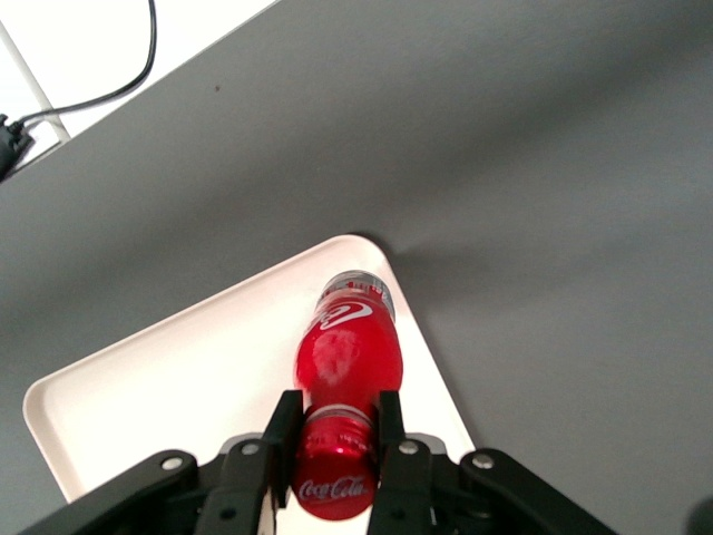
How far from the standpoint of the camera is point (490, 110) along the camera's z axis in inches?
13.29

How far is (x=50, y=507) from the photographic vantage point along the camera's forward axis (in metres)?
0.418

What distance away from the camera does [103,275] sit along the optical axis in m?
0.384

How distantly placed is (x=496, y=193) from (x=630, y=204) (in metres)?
0.104

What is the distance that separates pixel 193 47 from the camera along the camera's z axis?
0.363m

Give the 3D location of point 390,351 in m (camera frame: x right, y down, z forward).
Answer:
(0.012, 0.036, 0.186)

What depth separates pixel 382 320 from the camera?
0.204 meters

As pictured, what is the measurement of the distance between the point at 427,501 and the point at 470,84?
0.326m

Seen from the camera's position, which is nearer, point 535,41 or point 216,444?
point 535,41

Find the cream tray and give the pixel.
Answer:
(168, 390)

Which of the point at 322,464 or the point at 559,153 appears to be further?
the point at 559,153

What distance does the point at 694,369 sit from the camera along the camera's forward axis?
0.346m

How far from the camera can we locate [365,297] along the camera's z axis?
0.229 meters

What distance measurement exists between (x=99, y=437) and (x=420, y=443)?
16.17 inches

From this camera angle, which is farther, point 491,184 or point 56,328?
point 56,328

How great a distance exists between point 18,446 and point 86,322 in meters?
0.148

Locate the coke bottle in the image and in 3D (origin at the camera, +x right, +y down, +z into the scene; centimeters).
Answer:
(347, 351), at (-0.6, 3.4, 17.5)

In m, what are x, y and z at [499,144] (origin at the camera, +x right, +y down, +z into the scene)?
(0.109, -0.098, 0.340)

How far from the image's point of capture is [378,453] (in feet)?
0.420
